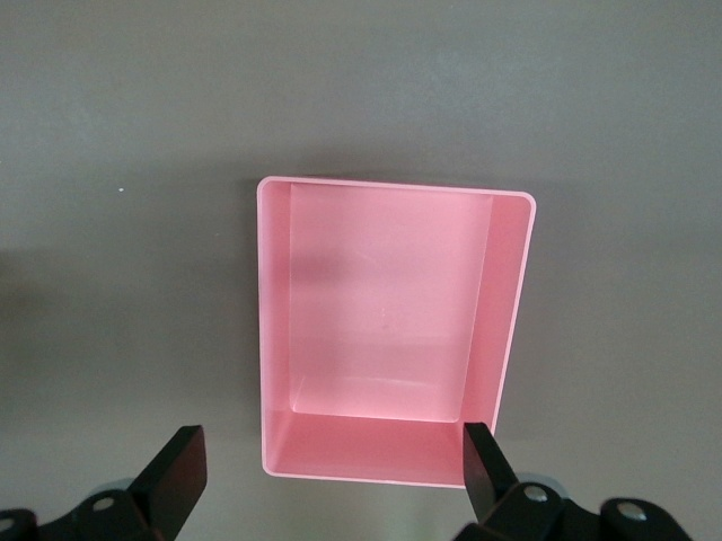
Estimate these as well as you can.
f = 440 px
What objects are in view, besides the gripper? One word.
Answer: Bin
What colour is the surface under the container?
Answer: Grey
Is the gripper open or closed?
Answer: Open
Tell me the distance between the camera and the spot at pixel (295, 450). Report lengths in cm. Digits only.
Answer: 51
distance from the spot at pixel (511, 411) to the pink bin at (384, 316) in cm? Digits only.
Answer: 21
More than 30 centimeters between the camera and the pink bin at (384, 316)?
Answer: Yes.
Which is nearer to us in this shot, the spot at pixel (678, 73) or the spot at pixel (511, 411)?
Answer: spot at pixel (678, 73)
